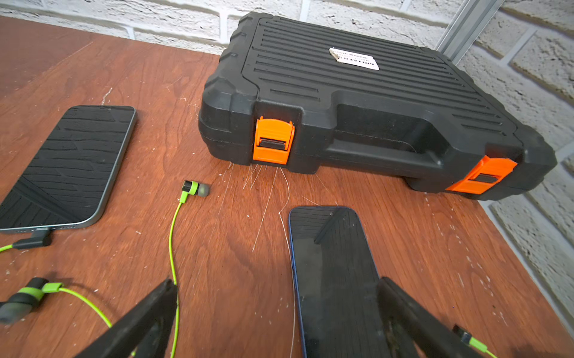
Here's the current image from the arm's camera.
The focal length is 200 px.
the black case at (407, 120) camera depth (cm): 20.4
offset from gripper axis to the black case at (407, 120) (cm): right by 13.1, up by 4.4
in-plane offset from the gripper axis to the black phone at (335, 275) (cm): right by 4.6, down by 5.1
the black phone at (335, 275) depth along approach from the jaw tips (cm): 4.9
